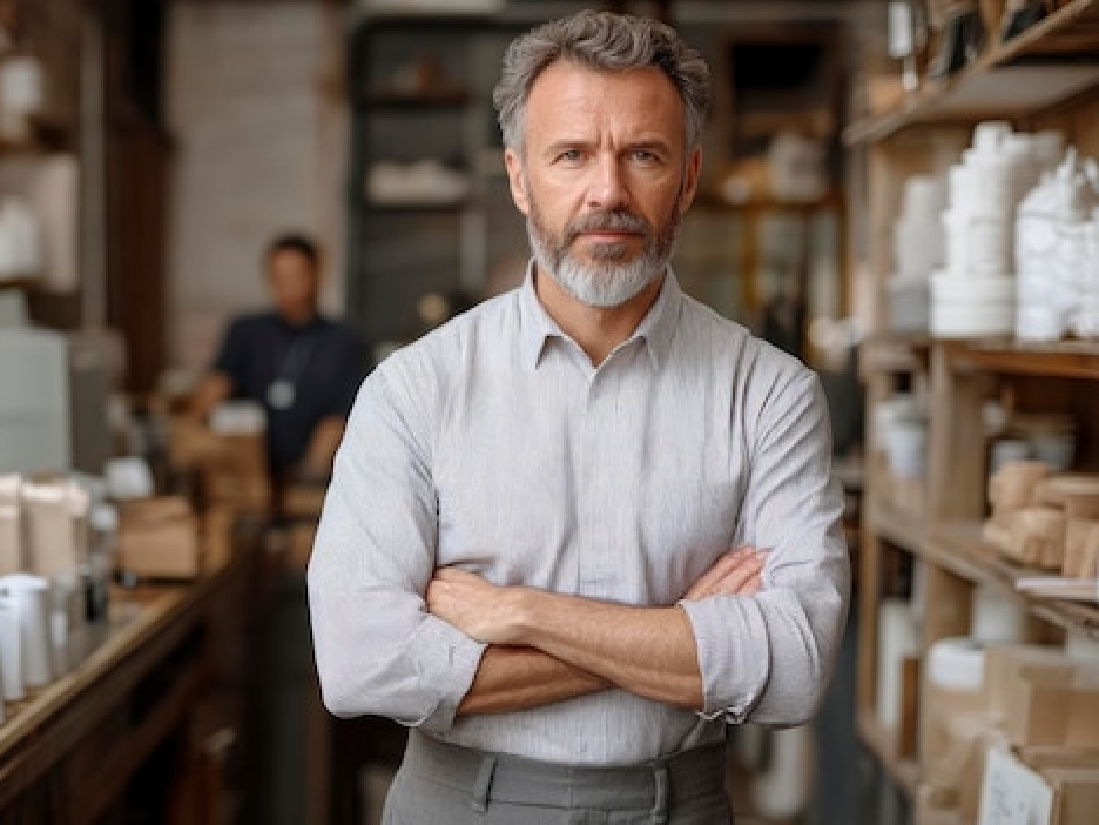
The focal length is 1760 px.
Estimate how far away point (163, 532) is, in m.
4.54
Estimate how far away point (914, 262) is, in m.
4.01
